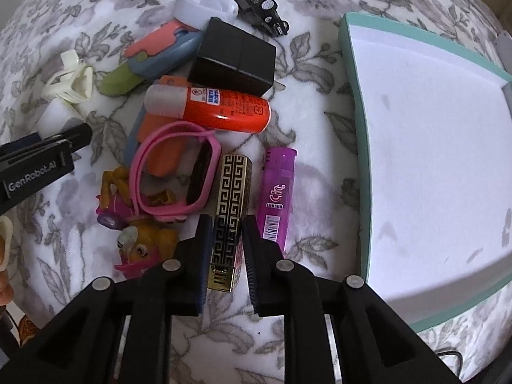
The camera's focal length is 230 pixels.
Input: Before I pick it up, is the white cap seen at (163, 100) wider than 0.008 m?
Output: Yes
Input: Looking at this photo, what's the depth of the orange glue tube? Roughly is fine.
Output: 0.13 m
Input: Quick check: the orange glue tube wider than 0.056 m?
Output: No
